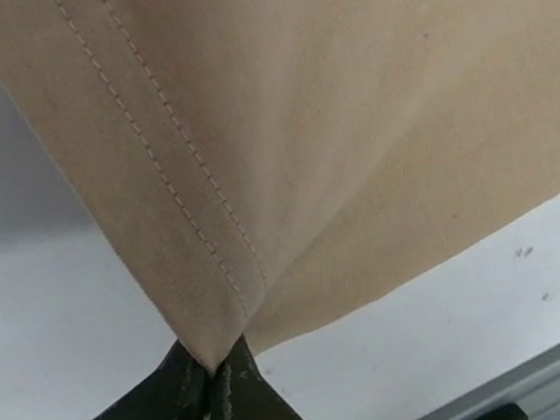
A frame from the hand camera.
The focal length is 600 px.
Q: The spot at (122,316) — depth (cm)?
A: 18.7 cm.
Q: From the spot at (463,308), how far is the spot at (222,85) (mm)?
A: 168 mm.
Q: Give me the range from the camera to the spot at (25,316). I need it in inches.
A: 6.8 in.
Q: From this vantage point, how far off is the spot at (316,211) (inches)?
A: 6.8 in.
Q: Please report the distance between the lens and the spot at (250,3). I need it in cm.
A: 14.1 cm.
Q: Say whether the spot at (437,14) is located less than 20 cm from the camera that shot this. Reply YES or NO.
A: YES.
